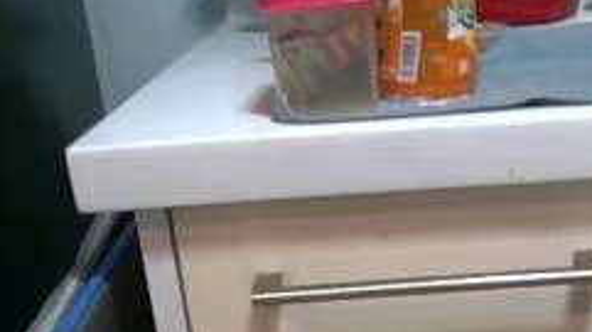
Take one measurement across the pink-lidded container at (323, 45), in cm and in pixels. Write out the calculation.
Real size ~ 5.6 cm
Edge pixels: (272, 47), (375, 44)
Size in pixels = sqrt((375 - 272)**2 + (47 - 44)**2) = 103 px
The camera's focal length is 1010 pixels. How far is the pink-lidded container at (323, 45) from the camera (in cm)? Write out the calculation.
Distance from the camera = focal length * real size / size in pixels = 1010 * 5.6 / 103 = 54.9 cm
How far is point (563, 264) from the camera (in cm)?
57.9
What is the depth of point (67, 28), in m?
0.944
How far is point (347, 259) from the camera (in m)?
0.576
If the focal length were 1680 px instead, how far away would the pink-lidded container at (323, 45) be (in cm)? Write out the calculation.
Distance from the camera = focal length * real size / size in pixels = 1680 * 5.6 / 103 = 91.3 cm
